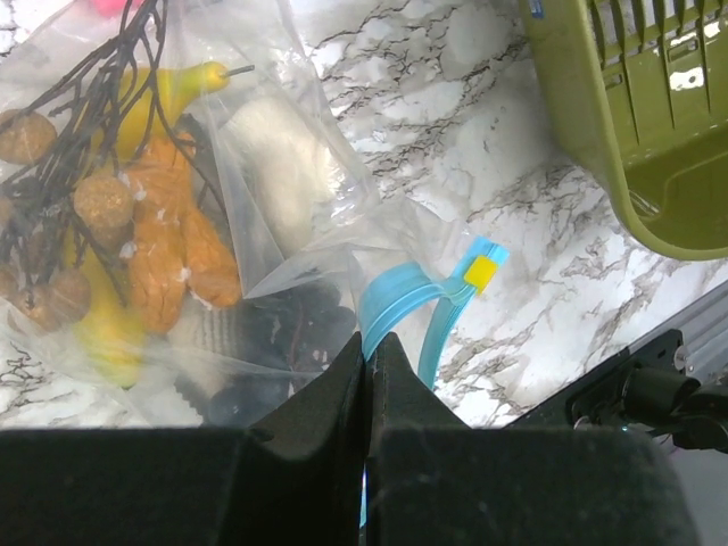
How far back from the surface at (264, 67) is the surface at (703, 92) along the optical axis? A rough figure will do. Around 73 mm deeper.
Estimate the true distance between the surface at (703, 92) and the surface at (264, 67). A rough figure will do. Best guess: 354 mm.
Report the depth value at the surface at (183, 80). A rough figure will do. Roughly 296 mm from the viewpoint.
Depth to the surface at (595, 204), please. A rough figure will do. Roughly 466 mm.
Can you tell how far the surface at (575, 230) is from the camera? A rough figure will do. 457 mm or so.
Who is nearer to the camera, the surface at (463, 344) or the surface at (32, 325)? The surface at (32, 325) sits closer.
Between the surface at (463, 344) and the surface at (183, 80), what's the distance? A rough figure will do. Close to 278 mm.
